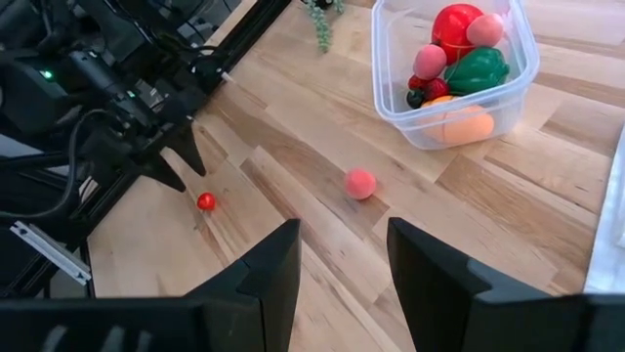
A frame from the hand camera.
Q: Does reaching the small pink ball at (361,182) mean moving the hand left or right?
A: right
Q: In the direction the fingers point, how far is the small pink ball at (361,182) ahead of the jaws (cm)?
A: ~20.9 centimetres
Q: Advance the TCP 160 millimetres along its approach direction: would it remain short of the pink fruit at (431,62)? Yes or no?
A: yes
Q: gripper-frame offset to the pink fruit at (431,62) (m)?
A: 0.101 metres right / 0.051 metres up / 0.243 metres forward
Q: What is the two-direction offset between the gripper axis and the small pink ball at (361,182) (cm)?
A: 3.3 centimetres right / 6.5 centimetres down
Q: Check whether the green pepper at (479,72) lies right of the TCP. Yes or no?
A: yes
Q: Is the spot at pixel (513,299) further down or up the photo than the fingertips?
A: down
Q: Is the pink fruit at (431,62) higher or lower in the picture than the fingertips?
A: higher
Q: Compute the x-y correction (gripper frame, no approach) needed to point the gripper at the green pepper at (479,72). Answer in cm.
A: 13.4 centimetres right / 4.3 centimetres up
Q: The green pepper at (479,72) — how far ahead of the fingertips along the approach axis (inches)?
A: ~8.1 inches
